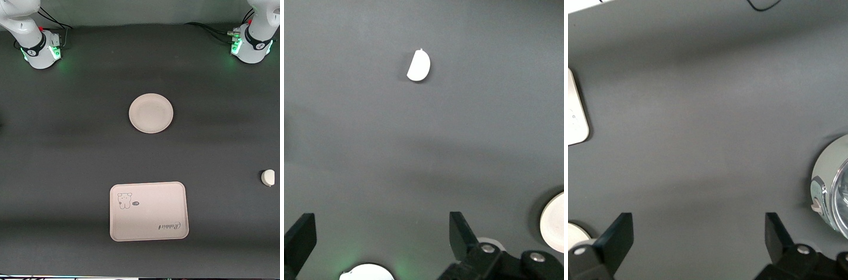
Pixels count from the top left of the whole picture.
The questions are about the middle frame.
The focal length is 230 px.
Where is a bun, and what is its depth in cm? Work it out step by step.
Location: (418, 64)
Opposite edges: (415, 81), (424, 51)
Apparent span = sqrt((424 - 415)**2 + (81 - 51)**2) = 31 px
Real span ~ 6.6 cm
Distance from the camera = focal length * real span / apparent span = 230 * 6.6 / 31 = 49.0 cm
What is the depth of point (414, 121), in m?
0.55
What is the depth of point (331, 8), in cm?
49.3
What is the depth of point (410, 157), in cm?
57.8
